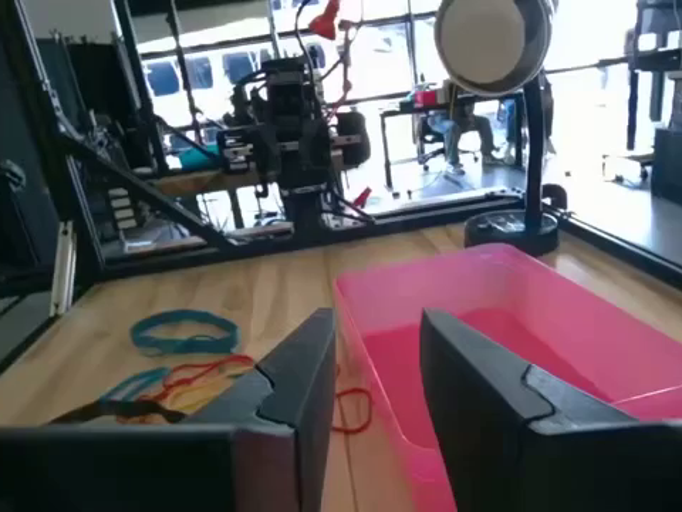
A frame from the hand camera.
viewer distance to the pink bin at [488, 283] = 488 millimetres.
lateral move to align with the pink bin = Right 142 millimetres.
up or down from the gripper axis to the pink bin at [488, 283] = Down.
